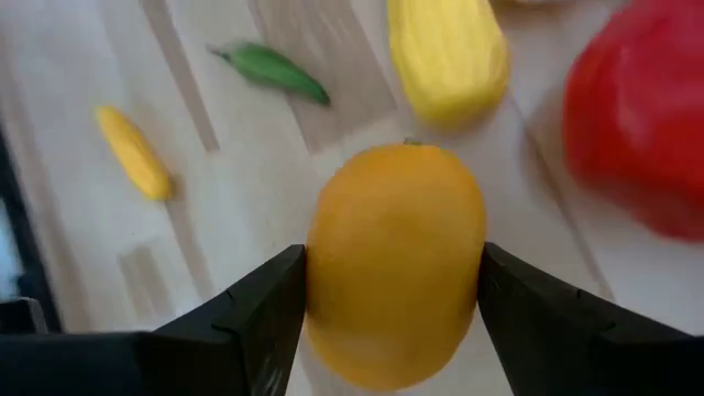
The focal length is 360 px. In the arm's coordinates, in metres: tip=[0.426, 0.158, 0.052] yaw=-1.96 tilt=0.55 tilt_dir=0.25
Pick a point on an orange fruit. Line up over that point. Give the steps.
Orange fruit: pixel (397, 259)
Spot straight below the gripper: (391, 261)
Gap right in the picture ≈ 0.006 m
Gap up in the picture ≈ 0.003 m
Picture right, in the arm's axes = (cos(yaw), sin(yaw)) = (cos(-1.96), sin(-1.96)) = (-0.379, -0.925)
Picture up, in the arm's axes = (-sin(yaw), cos(yaw)) = (0.925, -0.379)
Move = gap right · picture right + gap up · picture up = 0.006 · (-0.379, -0.925) + 0.003 · (0.925, -0.379) = (0.001, -0.007) m
Goal = tip + move = (0.426, 0.158) + (0.001, -0.007) = (0.427, 0.151) m
Distance to move = √(0.001² + (-0.007)²) = 0.007 m
Lined up before moving (within 0.02 m)? 0.007 < 0.02, so yes
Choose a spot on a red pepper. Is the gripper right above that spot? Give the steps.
Red pepper: pixel (637, 121)
Spot straight below the gripper: (391, 261)
Gap right in the picture ≈ 0.063 m
Gap up in the picture ≈ 0.037 m
Picture right, in the arm's axes = (cos(yaw), sin(yaw)) = (cos(-1.96), sin(-1.96)) = (-0.379, -0.925)
Picture up, in the arm's axes = (-sin(yaw), cos(yaw)) = (0.925, -0.379)
Move = gap right · picture right + gap up · picture up = 0.063 · (-0.379, -0.925) + 0.037 · (0.925, -0.379) = (0.010, -0.072) m
Goal = tip + move = (0.426, 0.158) + (0.010, -0.072) = (0.436, 0.086) m
Distance to move = √(0.010² + (-0.072)²) = 0.073 m
Lined up (within 0.02 m)? 0.073 ≥ 0.02, so no
